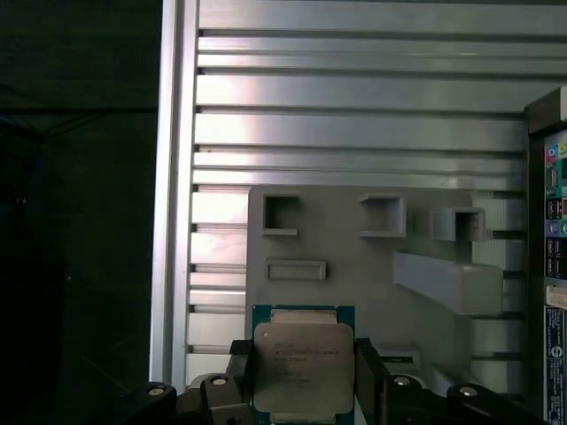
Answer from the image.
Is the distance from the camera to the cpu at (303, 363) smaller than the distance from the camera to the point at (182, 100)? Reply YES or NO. YES
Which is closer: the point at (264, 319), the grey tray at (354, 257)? point at (264, 319)
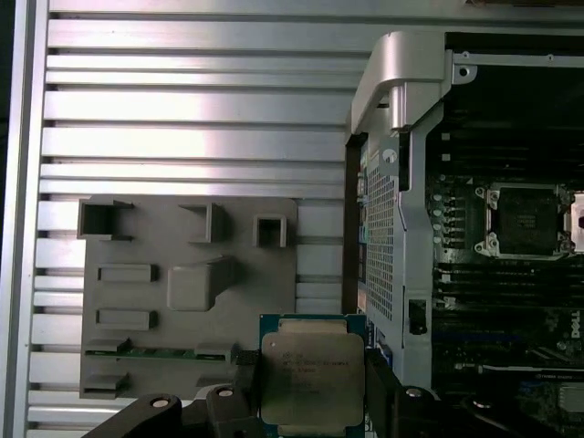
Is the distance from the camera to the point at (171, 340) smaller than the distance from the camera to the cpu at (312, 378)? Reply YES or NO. NO
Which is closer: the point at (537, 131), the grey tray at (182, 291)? grey tray at (182, 291)
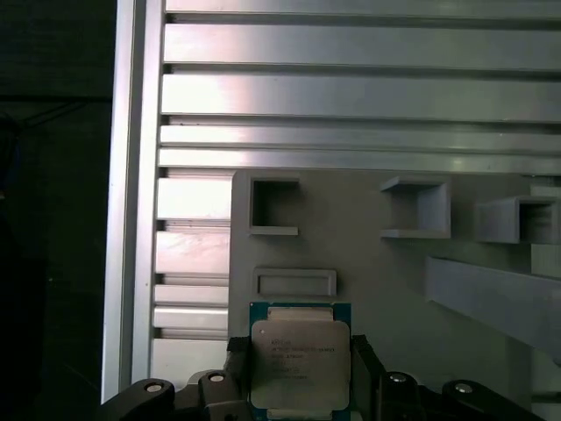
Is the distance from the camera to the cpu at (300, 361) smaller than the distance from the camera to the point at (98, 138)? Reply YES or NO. YES
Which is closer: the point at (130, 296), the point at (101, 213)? point at (130, 296)
